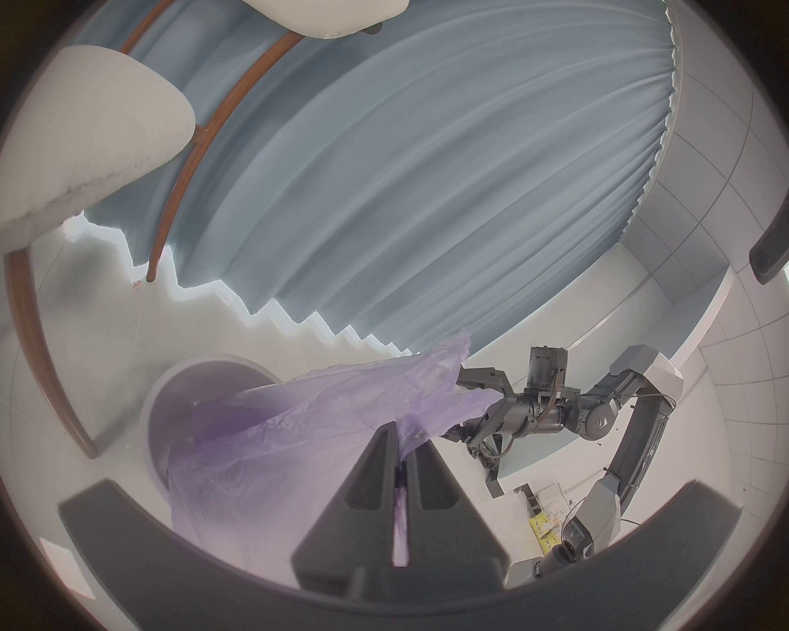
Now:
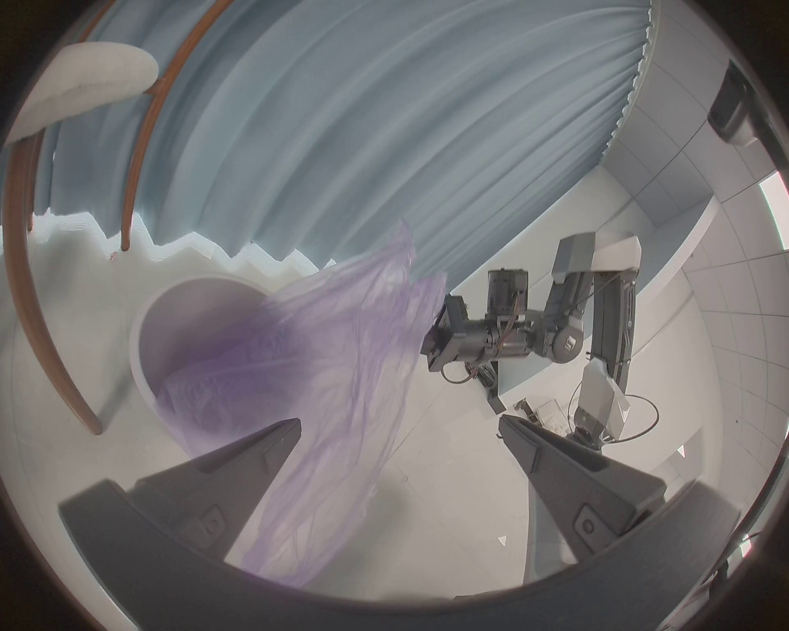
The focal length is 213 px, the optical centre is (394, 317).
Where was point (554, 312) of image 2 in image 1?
moved
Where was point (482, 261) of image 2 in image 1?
[498, 334]
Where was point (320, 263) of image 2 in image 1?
[337, 327]
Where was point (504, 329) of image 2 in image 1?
moved
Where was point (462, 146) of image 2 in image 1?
[490, 230]
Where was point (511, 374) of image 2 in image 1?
[518, 456]
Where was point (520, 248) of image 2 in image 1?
[537, 322]
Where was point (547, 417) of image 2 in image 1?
[548, 502]
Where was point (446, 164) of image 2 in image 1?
[472, 247]
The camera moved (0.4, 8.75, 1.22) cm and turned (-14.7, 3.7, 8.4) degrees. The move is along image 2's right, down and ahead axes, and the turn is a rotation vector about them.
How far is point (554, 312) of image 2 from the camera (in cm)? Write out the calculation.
Same point in image 1: it moved, so can't triangulate
Depth ≈ 26.5 cm
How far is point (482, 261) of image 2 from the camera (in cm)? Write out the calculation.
Same point in image 1: (498, 334)
Lens distortion: small
Corrected for the turn = (498, 334) rotated by (14.7, -3.7, -8.4) degrees = (481, 265)
Parallax in y = 265 - 261 = 4 px, too small to triangulate
Depth ≈ 234.2 cm
